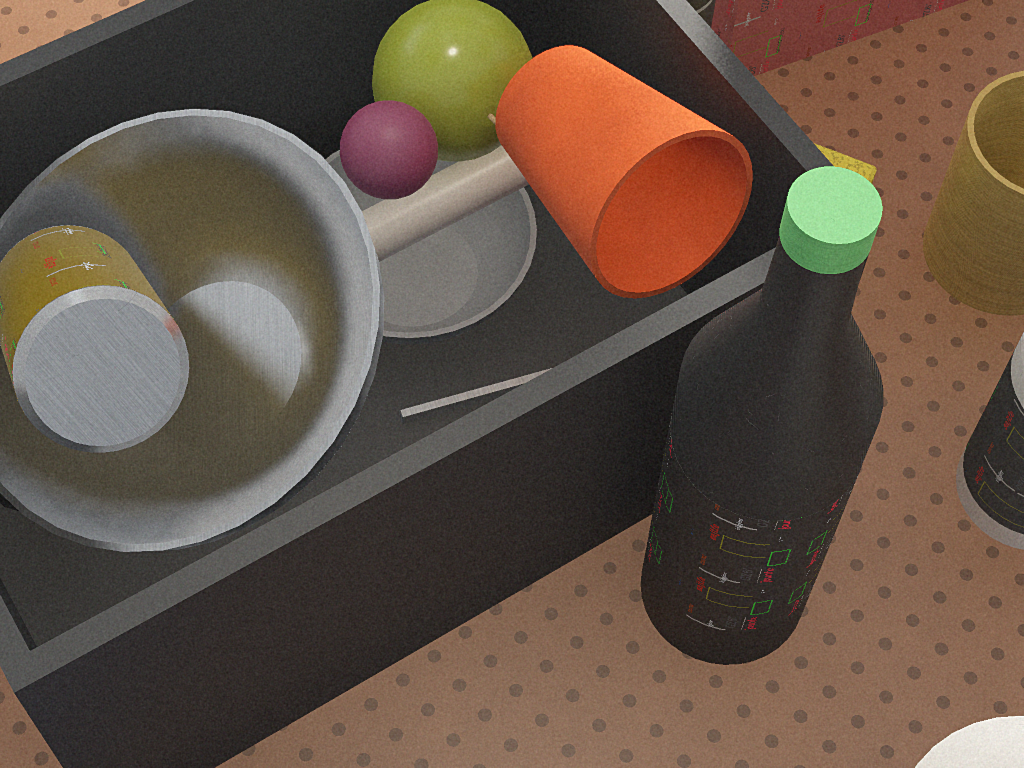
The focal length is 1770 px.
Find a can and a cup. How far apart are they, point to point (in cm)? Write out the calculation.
Can: pixel (88, 341), depth ~ 66.6 cm
Cup: pixel (598, 145), depth ~ 71.4 cm
Gap across the image ~ 21.0 cm
Depth gap = 71.4 - 66.6 = 4.8 cm
Straight-line distance = sqrt(gap across the image**2 + depth gap**2) = sqrt(21.0**2 + 4.8**2) = 21.5 cm
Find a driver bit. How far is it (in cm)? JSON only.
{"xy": [464, 399], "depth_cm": 85.7}
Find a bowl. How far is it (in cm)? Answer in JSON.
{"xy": [242, 313], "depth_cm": 78.9}
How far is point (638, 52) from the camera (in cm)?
81.5
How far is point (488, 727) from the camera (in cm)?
78.5
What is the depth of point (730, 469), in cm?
64.8
